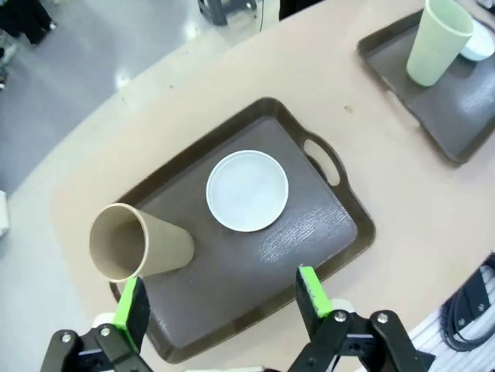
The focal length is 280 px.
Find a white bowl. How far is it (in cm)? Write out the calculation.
Position in the image: (247, 191)
Edge pixels: (206, 191), (288, 191)
Apparent size = 288 − 206 = 82 px
True size ≈ 11.3 cm
Distance = focal length × true size / apparent size = 280 × 11.3 / 82 = 38.6 cm
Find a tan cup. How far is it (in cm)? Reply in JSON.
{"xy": [135, 244], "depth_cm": 37.9}
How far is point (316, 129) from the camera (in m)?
0.436
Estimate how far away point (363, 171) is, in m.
0.409
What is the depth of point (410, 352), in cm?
7.1
